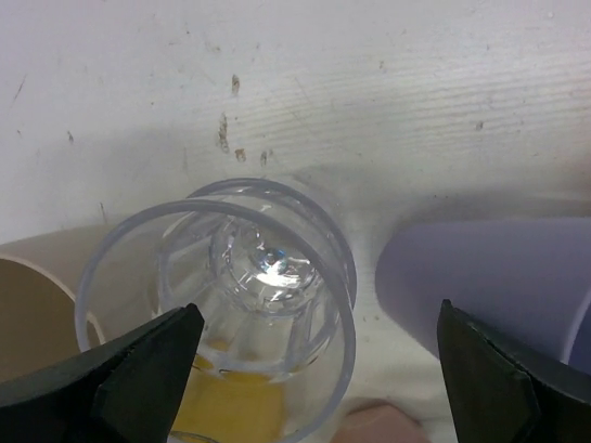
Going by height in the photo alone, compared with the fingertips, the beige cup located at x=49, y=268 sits higher.
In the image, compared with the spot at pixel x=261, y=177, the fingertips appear lower.
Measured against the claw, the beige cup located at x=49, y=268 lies left.
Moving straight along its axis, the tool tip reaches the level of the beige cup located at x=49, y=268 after 2.6 centimetres.
